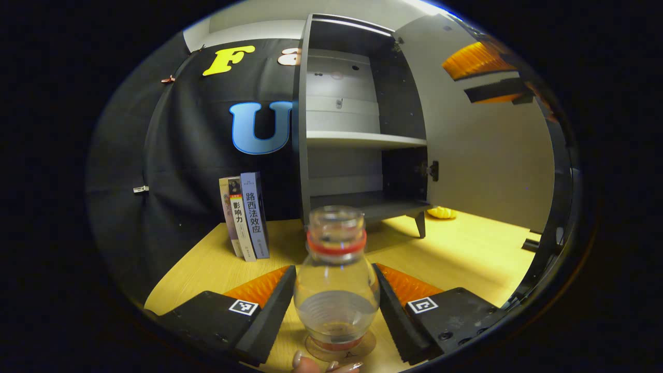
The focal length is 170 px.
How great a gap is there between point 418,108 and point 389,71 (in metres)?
0.267

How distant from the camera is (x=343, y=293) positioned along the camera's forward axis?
3.37 inches

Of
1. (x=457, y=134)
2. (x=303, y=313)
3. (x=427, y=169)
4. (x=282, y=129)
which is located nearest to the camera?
(x=303, y=313)

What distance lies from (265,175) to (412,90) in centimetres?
70.0

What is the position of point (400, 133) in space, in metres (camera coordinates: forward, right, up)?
(0.528, 0.254, 0.224)

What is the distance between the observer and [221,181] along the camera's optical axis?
1.127 feet

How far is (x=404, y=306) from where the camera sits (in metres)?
0.069

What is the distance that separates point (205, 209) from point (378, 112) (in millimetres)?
959

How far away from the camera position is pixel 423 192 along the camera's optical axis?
1.462ft

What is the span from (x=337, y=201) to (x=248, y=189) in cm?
27.3

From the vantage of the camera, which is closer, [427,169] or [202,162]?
[427,169]

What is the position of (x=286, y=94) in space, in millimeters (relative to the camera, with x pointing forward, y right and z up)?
(674, -214, 530)

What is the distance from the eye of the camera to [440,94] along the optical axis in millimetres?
305

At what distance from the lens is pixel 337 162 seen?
0.605m

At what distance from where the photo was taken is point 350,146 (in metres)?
0.512

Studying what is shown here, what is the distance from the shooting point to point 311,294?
90 mm

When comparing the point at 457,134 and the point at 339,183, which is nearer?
the point at 457,134

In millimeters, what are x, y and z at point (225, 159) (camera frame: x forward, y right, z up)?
(633, -476, 148)

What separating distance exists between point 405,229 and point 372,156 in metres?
0.346

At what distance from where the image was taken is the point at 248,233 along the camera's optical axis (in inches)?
14.78

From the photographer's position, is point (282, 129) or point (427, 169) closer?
point (427, 169)

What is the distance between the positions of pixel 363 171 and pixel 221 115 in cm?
72.0

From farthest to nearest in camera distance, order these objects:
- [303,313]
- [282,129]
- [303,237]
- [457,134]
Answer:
1. [282,129]
2. [303,237]
3. [457,134]
4. [303,313]
